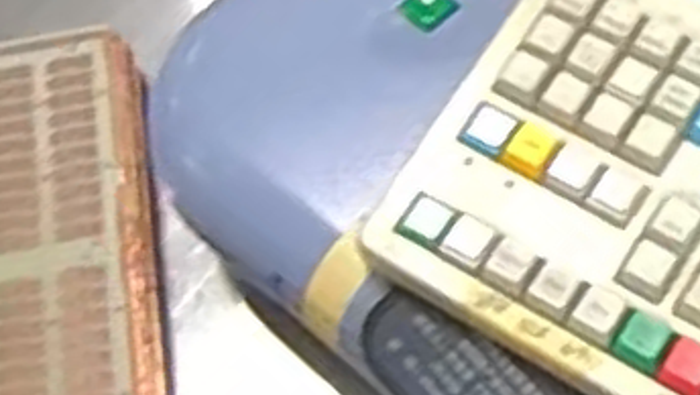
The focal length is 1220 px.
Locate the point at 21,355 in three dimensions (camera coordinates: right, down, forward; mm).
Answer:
(-148, 72, 575)

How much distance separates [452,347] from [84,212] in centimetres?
22.0

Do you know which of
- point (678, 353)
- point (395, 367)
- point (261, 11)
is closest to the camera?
point (678, 353)

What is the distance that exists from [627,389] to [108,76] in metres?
0.340

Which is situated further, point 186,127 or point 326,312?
point 186,127

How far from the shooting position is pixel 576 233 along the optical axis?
447 millimetres

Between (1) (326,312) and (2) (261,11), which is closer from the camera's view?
(1) (326,312)

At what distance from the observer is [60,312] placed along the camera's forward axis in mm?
582

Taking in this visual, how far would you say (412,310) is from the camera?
0.474 m

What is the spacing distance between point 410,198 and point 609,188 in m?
0.077

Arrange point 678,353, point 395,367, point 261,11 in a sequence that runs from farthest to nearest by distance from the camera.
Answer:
point 261,11 → point 395,367 → point 678,353

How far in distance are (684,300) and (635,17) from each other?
0.119 meters

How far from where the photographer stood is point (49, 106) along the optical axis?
633mm

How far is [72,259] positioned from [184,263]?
0.054 m

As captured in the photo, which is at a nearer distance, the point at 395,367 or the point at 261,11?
the point at 395,367

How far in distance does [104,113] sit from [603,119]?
0.277 metres

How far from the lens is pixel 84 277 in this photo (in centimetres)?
58.6

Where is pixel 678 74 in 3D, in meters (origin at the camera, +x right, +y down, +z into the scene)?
(0.126, -0.048, 0.460)

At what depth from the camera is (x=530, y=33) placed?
0.484 metres

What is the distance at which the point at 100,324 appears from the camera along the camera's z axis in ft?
1.876

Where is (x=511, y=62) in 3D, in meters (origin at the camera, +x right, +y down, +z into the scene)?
(0.064, -0.054, 0.482)

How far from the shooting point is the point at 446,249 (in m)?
0.458

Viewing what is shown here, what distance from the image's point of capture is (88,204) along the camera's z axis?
60.5 centimetres
